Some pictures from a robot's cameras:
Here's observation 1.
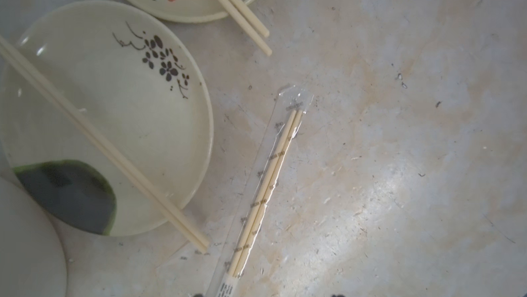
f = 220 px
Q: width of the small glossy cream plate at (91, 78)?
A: 15.1cm
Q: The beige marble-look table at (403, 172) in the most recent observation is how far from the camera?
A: 18.0cm
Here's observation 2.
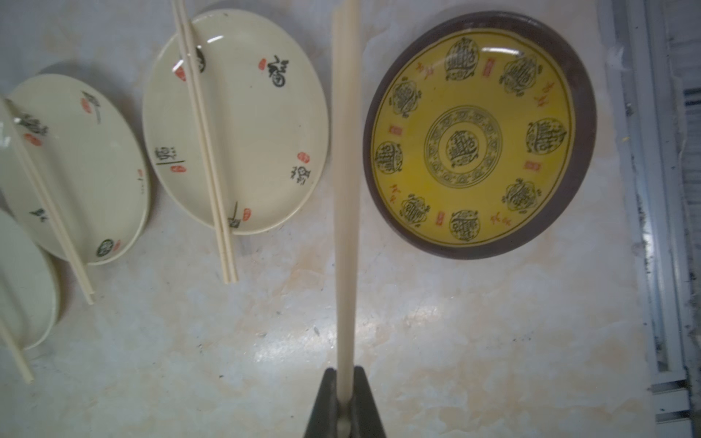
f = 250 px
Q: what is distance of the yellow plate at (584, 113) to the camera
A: 15.8cm
